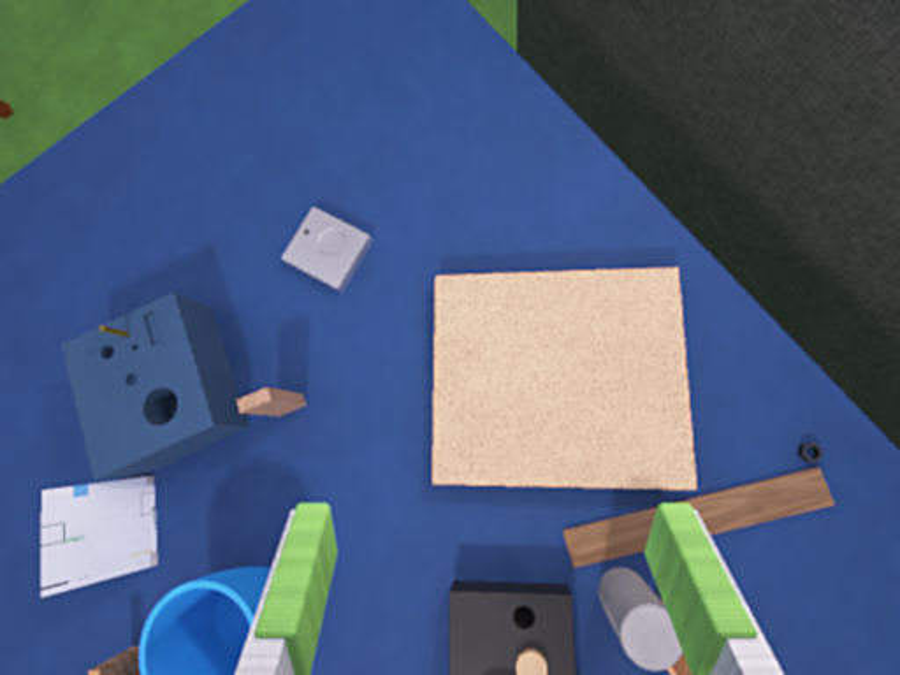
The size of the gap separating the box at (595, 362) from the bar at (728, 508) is 0.8 cm.
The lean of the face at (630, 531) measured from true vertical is 90°.
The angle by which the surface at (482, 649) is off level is 0°.
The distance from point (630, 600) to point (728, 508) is 11.9 cm.
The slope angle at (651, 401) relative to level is 0°.
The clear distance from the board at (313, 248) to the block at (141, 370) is 8.0 cm.
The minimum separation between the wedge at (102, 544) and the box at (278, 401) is 12.3 cm.
